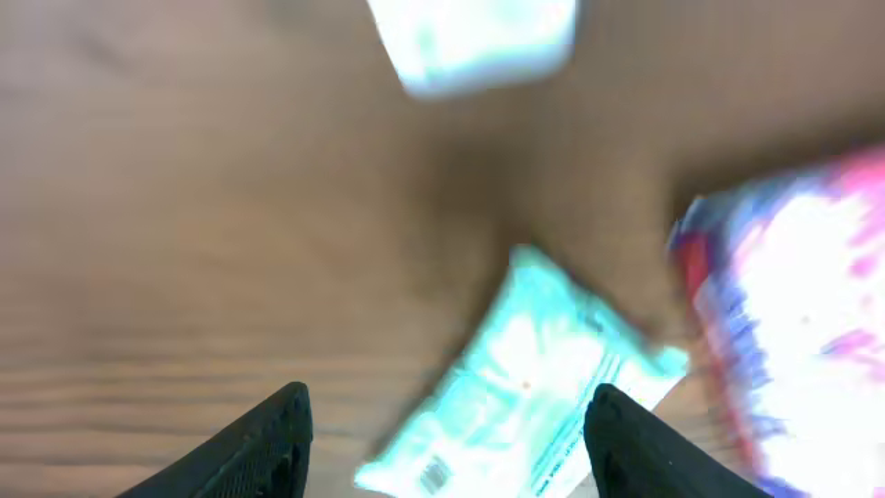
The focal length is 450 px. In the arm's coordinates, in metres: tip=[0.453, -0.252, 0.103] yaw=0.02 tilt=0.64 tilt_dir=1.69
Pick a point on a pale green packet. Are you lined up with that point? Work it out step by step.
Pale green packet: pixel (490, 440)
Going straight down, the gripper lands at: (457, 374)
Offset right in the image ≈ 0.013 m
Offset up in the image ≈ -0.023 m
Image right, in the arm's axes = (cos(yaw), sin(yaw)) = (cos(0.02), sin(0.02)) = (1.000, 0.020)
Image up, in the arm's axes = (-sin(yaw), cos(yaw)) = (-0.020, 1.000)
Move = offset right × image right + offset up × image up = 0.013 × (1.000, 0.020) + (-0.023) × (-0.020, 1.000) = (0.013, -0.023) m
Target = tip + move = (0.453, -0.252) + (0.013, -0.023) = (0.466, -0.275) m
Length of the move = √(0.013² + (-0.023)²) = 0.026 m
Lined up (within 0.02 m)? 0.026 ≥ 0.02, so no
